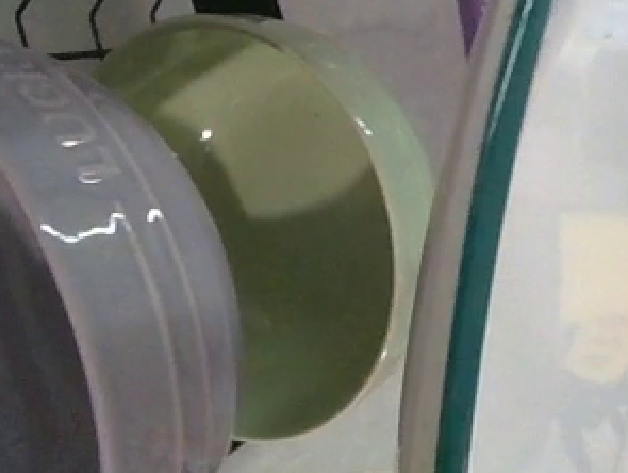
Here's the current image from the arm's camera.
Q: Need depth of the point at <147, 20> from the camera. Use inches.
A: 15.1
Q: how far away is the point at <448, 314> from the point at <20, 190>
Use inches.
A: 4.6
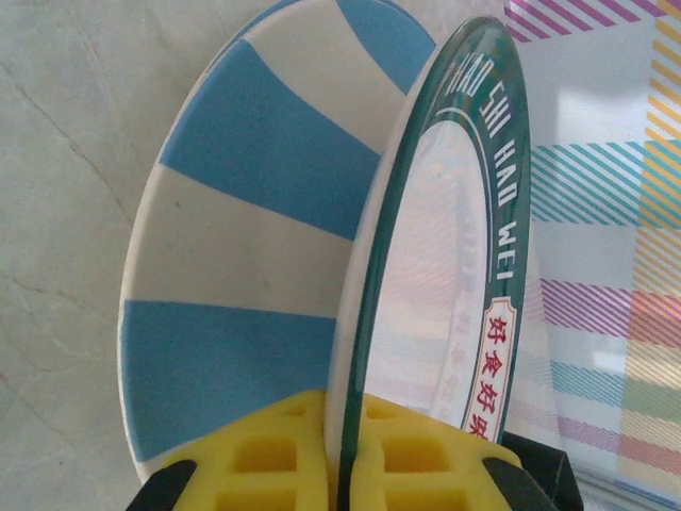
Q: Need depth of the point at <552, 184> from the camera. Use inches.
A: 14.4
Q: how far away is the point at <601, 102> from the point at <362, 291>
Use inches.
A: 12.5
